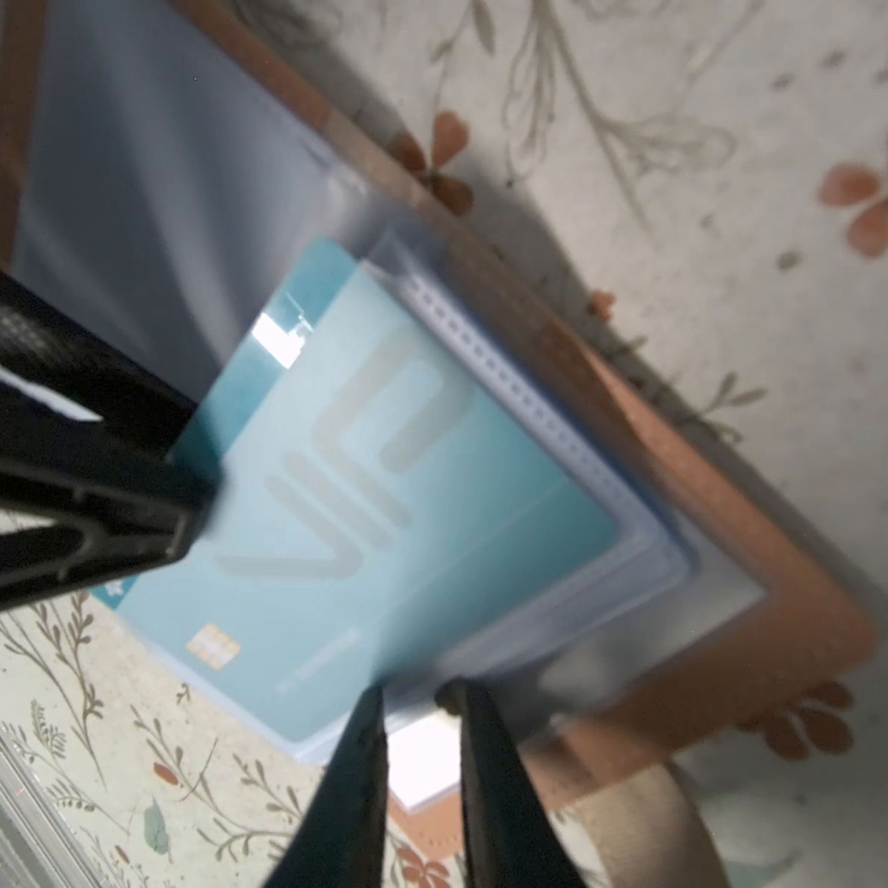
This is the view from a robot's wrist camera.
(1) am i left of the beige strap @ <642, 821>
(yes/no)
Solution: yes
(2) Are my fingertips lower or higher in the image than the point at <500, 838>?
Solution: The fingertips are higher in the image.
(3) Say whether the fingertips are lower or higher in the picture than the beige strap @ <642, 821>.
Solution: The fingertips are higher in the picture.
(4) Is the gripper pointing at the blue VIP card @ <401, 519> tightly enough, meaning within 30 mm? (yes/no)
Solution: no
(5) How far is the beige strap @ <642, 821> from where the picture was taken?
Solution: Looks like 88 mm.
